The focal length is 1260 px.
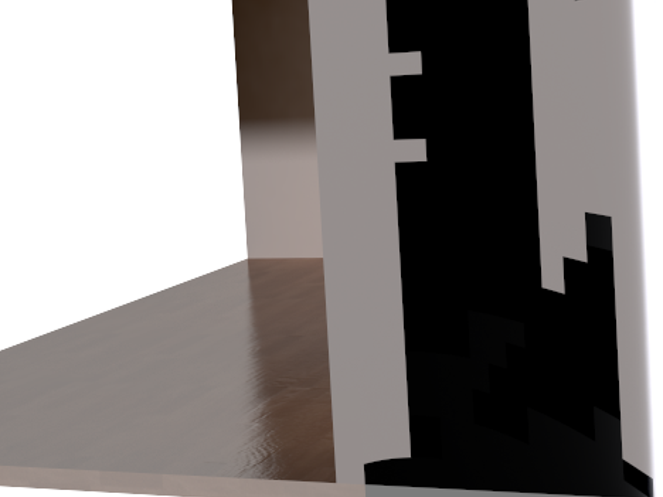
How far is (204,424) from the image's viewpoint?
658cm

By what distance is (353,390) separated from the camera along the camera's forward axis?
541 centimetres

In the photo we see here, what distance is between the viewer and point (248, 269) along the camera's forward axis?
11.8 meters

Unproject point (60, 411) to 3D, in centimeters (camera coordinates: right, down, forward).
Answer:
(-148, 88, 705)

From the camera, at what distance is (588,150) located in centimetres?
490

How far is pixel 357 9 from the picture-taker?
5.15 meters

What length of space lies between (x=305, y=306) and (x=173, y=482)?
403cm

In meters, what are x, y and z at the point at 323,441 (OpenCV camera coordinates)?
(-0.03, 0.92, 6.14)

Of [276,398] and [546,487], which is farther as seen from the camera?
[276,398]

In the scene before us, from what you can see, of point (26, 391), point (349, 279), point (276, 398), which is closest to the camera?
point (349, 279)

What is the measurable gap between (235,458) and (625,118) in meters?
2.44

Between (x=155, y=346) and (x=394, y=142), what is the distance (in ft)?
12.8

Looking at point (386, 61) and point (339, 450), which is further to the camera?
point (339, 450)

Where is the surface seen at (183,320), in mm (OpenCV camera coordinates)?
(-1097, 531, 9477)

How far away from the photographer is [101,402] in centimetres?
717

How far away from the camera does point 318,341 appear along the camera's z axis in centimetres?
842

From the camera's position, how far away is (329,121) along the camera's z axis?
207 inches

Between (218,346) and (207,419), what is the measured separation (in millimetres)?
1840

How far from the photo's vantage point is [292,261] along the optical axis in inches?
480

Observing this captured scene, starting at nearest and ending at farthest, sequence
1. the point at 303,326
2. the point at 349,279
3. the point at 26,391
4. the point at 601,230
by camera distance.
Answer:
the point at 601,230 → the point at 349,279 → the point at 26,391 → the point at 303,326

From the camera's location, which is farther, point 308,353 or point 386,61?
point 308,353

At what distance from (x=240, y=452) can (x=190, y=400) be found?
1116 millimetres

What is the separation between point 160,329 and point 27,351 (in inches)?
38.3
